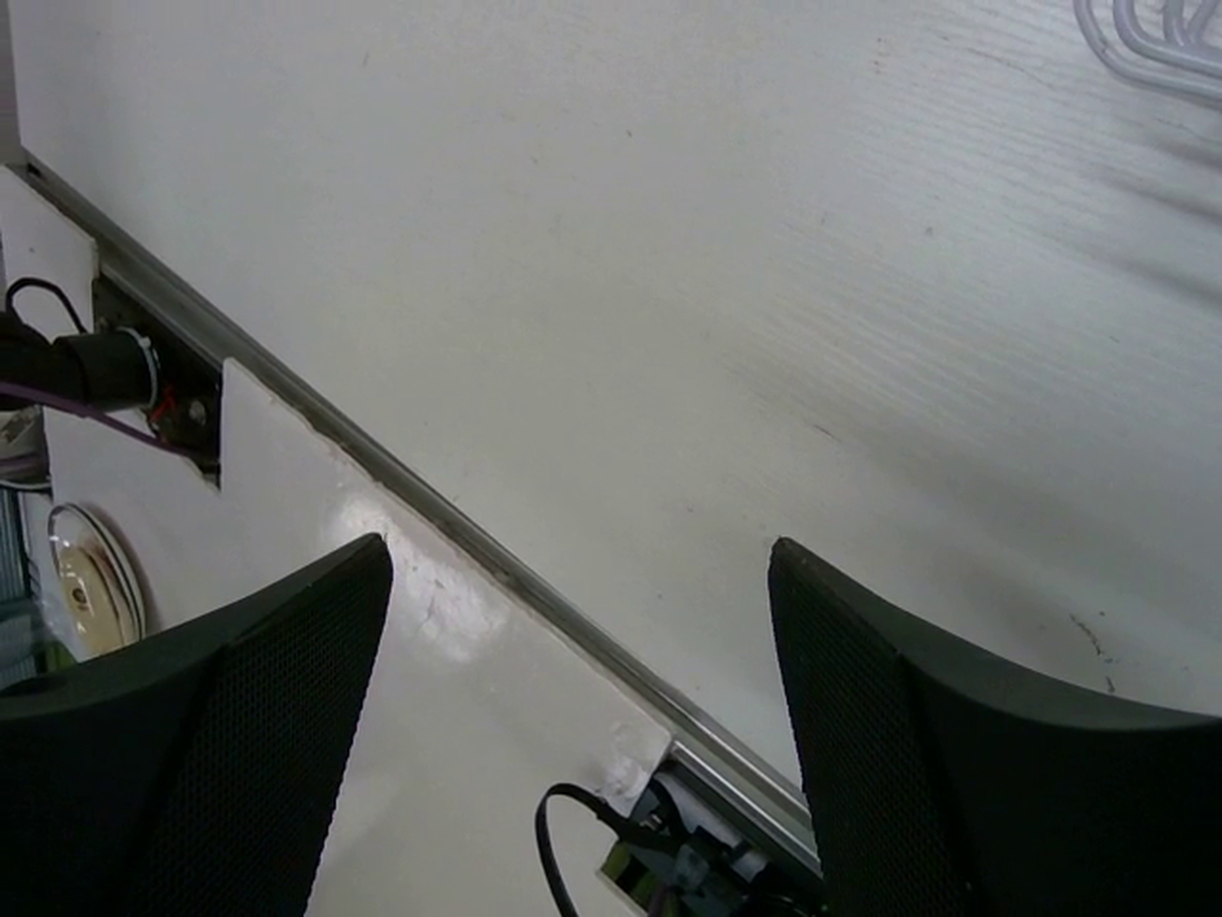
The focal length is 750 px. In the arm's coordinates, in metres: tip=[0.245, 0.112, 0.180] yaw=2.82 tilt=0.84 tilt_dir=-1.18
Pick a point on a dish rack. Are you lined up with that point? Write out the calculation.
Dish rack: at (1177, 62)
Going straight down, the gripper lands at: (859, 411)
Error right in the image ≈ 0.077 m
Error up in the image ≈ 0.109 m
Image right, in the arm's axes = (cos(yaw), sin(yaw)) = (cos(2.82), sin(2.82)) = (-0.949, 0.316)
Image up, in the arm's axes = (-sin(yaw), cos(yaw)) = (-0.316, -0.949)
Move = error right * image right + error up * image up = 0.077 * (-0.949, 0.316) + 0.109 * (-0.316, -0.949) = (-0.108, -0.079) m
Goal = tip + move = (0.245, 0.112) + (-0.108, -0.079) = (0.137, 0.033) m
Distance to move = sqrt((-0.108)^2 + (-0.079)^2) = 0.134 m
Lined up (within 0.02 m)? 0.134 >= 0.02, so no
